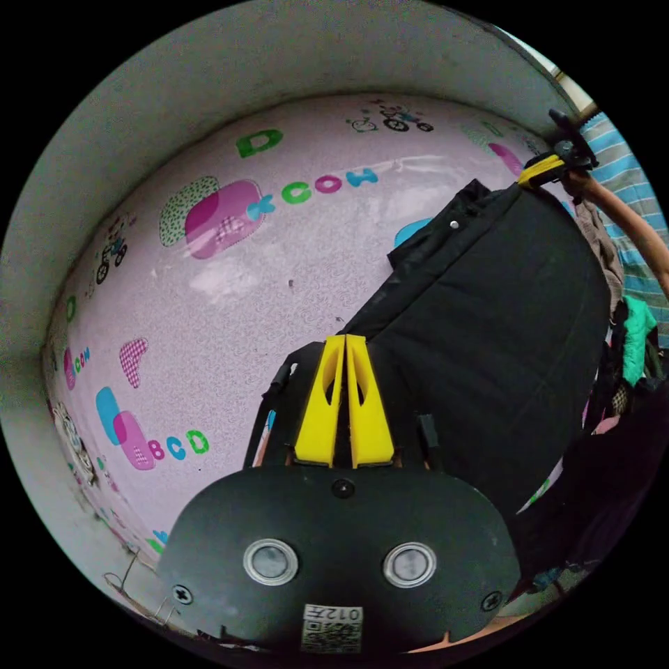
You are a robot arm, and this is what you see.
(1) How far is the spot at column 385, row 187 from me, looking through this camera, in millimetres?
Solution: approx. 187 mm
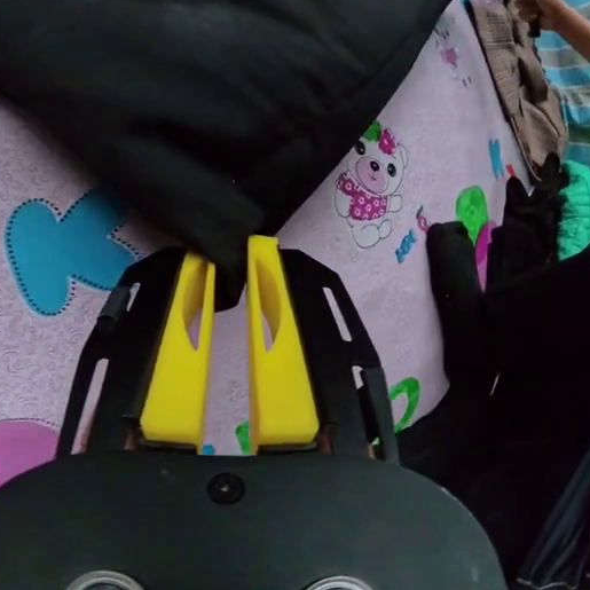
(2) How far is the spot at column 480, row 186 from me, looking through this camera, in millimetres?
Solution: approx. 392 mm
